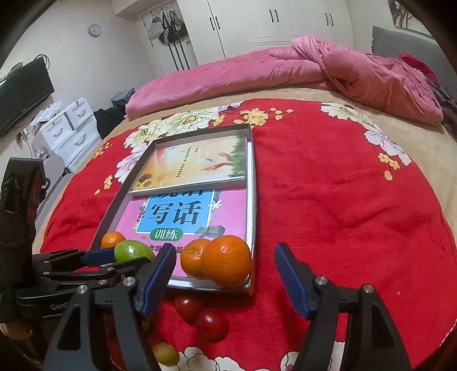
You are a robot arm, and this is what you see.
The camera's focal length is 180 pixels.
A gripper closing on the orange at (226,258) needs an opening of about 1.6 in.
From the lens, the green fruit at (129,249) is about 6.5 in away.
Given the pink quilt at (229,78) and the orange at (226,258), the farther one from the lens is the pink quilt.
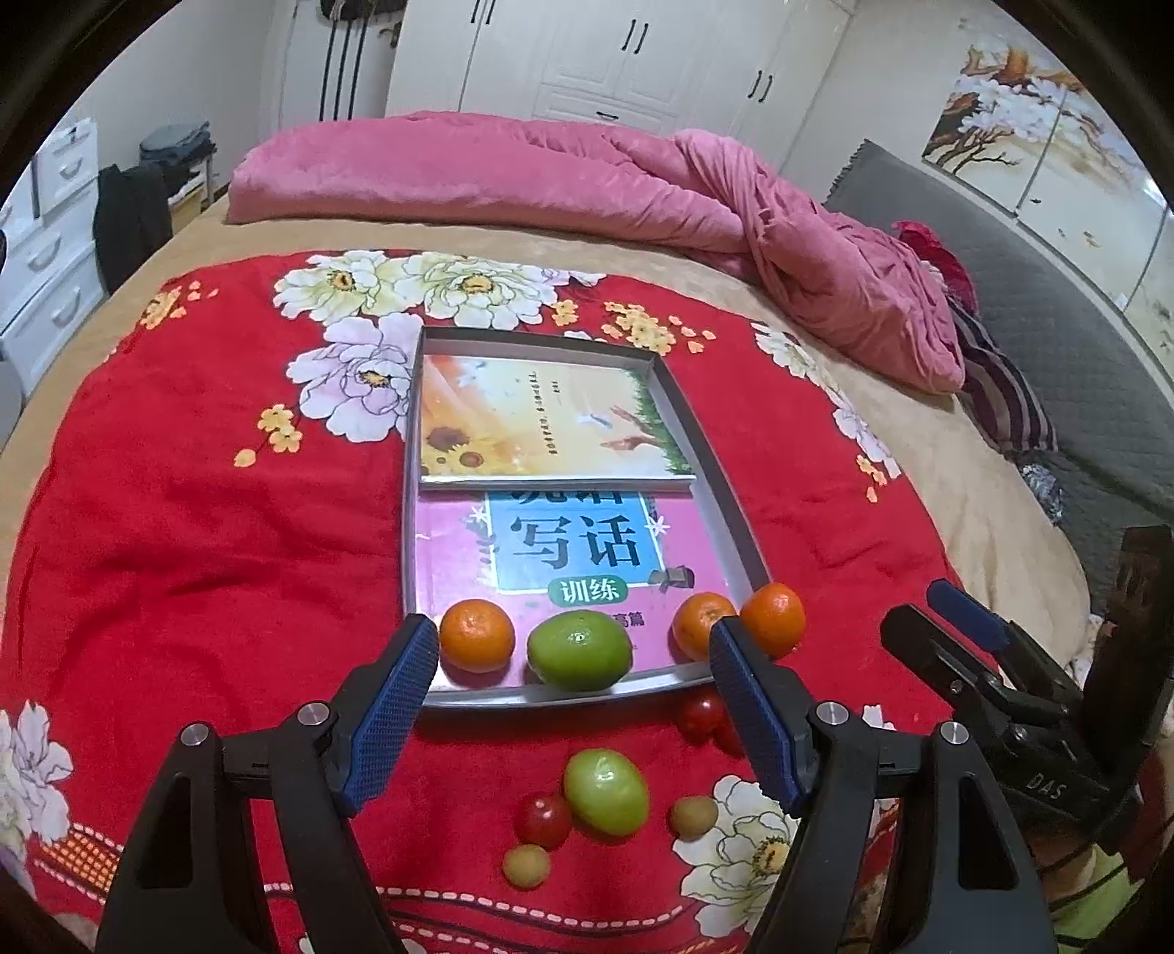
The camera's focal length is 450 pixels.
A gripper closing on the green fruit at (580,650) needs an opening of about 2.1 in.
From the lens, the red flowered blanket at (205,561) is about 8.2 in away.
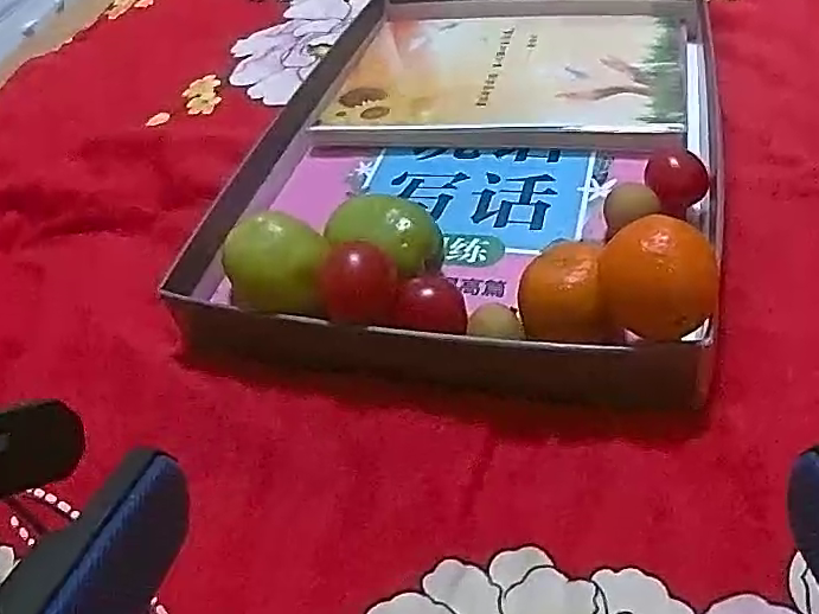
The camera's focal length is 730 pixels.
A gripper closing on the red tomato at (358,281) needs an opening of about 1.2 in.
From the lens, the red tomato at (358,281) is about 10.2 in away.
